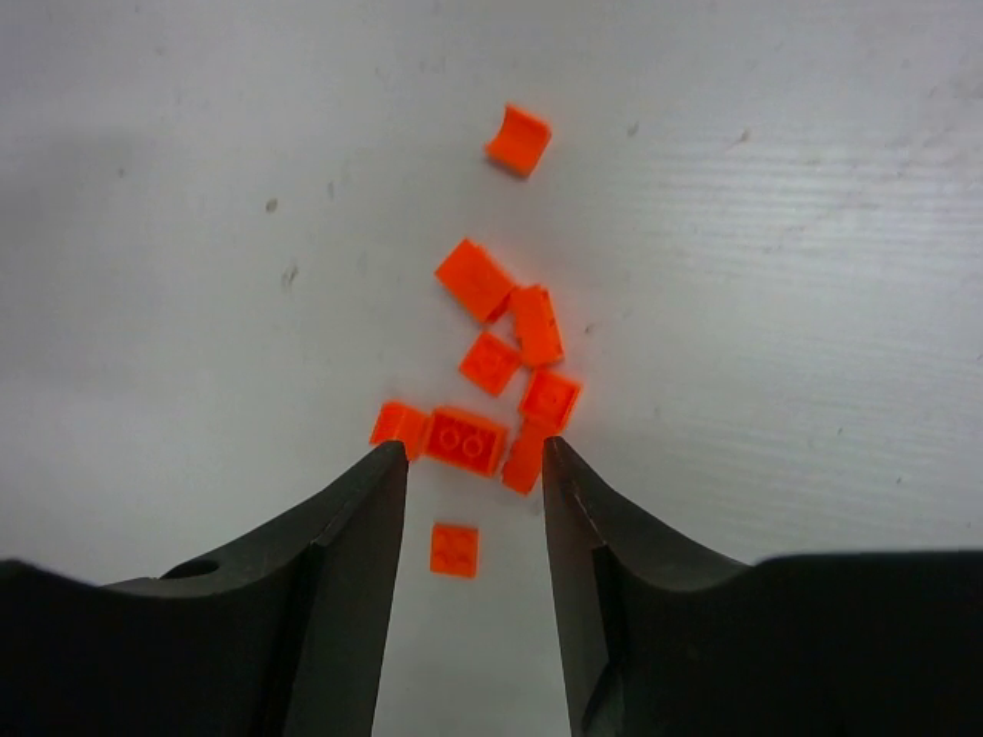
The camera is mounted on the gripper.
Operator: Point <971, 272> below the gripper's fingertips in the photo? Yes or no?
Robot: No.
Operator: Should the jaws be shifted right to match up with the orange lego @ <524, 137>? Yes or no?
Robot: Yes.
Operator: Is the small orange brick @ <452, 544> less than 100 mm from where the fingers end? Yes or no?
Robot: Yes.
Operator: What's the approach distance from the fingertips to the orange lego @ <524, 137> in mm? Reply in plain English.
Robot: Along the gripper's pointing direction, the orange lego @ <524, 137> lies ahead of the fingertips by 100 mm.
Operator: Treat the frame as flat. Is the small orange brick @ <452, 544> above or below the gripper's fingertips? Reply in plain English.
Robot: The small orange brick @ <452, 544> appears below the gripper's fingertips in the frame.
